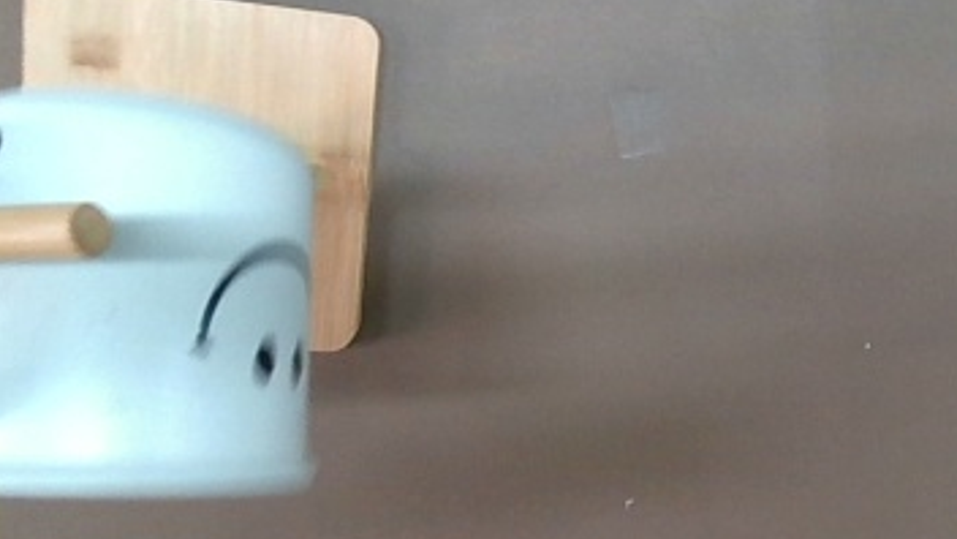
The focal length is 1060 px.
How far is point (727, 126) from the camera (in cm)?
51.0
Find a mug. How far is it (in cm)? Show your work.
Position in the image: (140, 368)
Edge pixels: (36, 91), (36, 494)
Apparent size = 494 - 91 = 403 px
Real size ≈ 8.1 cm
Depth = focal length × real size / apparent size = 1060 × 8.1 / 403 = 21.3 cm
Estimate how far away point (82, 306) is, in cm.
20.9
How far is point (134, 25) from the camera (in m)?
0.481
